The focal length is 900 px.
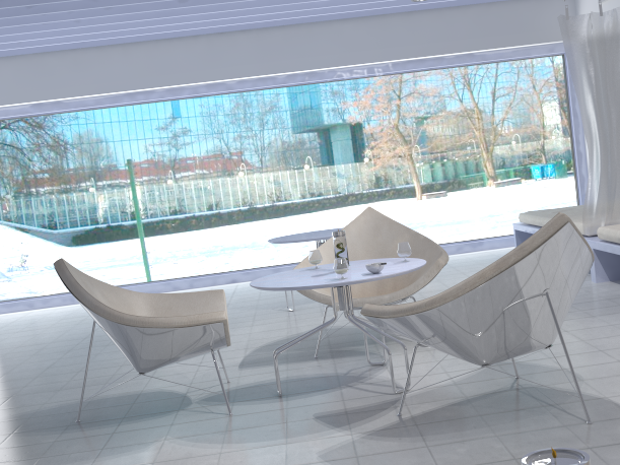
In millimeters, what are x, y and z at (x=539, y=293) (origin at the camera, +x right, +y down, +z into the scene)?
(832, 223, 3221)

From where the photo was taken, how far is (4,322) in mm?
8365

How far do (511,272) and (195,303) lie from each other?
1.98m

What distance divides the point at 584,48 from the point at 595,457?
13.0 feet

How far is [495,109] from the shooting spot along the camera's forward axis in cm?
1071

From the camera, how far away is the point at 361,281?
3785 millimetres

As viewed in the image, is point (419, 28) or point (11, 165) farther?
point (11, 165)

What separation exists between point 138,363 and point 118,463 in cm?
61

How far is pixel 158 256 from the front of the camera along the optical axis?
35.2 ft

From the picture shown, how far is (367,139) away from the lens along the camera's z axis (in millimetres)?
10694

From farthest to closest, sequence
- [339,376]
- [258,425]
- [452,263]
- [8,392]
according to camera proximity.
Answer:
[452,263]
[8,392]
[339,376]
[258,425]

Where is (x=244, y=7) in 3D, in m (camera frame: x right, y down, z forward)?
(-0.56, -1.91, 7.76)

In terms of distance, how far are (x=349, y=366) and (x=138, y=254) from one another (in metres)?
6.53

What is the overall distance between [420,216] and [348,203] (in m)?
0.88

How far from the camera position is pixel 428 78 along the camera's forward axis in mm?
10667

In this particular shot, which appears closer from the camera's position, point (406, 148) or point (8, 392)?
point (8, 392)

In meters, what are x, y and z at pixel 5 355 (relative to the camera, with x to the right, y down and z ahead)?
(-2.12, 0.86, 6.41)

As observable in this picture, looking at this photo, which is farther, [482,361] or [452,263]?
[452,263]

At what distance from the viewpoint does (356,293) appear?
524cm

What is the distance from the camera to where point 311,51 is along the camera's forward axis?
8.86m

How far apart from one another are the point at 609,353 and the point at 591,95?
8.44 ft

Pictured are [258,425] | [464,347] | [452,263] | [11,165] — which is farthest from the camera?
[11,165]

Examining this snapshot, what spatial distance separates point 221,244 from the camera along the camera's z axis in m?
10.7
